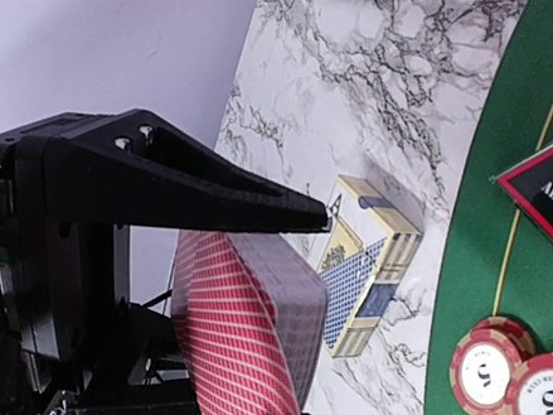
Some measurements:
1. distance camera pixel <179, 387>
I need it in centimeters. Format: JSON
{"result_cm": 14.0}
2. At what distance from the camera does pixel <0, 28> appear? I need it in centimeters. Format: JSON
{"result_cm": 42.2}
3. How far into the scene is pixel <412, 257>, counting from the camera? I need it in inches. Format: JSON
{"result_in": 8.8}
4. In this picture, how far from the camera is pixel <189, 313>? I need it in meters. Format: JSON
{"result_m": 0.143}
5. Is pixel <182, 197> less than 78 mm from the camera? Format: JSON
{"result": false}
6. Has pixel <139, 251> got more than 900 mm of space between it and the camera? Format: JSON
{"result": false}
